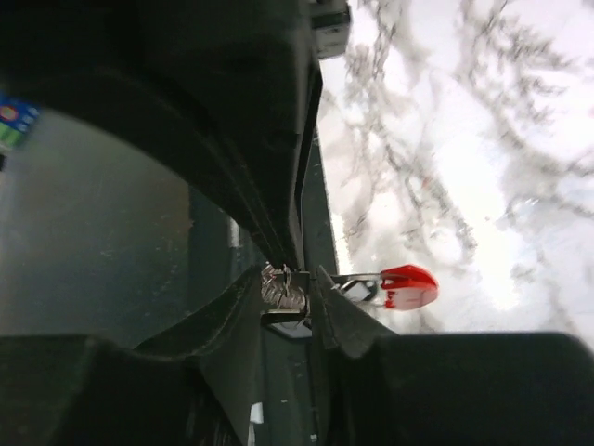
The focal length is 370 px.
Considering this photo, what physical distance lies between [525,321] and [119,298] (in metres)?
0.401

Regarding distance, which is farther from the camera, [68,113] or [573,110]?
[573,110]

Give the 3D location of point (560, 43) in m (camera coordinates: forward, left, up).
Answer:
(0.320, -0.232, 0.161)

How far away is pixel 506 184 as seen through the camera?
0.978 feet

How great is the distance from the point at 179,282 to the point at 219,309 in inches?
12.43

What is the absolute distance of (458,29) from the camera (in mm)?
364

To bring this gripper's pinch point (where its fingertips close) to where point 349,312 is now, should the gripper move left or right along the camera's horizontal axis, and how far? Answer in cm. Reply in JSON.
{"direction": "right", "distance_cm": 1.9}

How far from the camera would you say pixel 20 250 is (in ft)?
1.697

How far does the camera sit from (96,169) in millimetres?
512

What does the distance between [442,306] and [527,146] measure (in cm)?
15.2

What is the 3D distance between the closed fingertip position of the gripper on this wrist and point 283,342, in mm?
197

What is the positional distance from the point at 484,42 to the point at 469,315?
261 mm

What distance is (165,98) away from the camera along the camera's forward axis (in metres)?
0.064

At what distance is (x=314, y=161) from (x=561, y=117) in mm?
219

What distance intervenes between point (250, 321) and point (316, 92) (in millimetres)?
87

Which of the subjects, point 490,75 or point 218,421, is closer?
point 218,421

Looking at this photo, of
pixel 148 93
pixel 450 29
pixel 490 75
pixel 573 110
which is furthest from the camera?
pixel 450 29

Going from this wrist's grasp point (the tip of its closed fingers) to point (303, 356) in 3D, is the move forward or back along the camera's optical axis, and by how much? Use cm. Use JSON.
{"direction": "forward", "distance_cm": 16.7}

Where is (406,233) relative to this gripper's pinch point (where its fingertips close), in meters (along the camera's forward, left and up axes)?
(0.167, -0.098, 0.012)

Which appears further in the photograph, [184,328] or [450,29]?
[450,29]

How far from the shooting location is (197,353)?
0.065 metres

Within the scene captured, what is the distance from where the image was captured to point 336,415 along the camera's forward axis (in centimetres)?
6.3

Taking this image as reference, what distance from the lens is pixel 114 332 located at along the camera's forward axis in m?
0.401

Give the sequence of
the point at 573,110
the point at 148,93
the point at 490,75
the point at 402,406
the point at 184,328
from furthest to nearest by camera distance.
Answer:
the point at 490,75 > the point at 573,110 > the point at 184,328 > the point at 148,93 > the point at 402,406

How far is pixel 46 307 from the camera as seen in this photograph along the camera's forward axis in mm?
457

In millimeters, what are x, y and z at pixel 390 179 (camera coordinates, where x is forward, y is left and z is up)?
(339, -84, 42)

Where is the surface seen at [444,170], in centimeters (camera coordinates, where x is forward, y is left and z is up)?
(32.2, -12.8, 4.8)
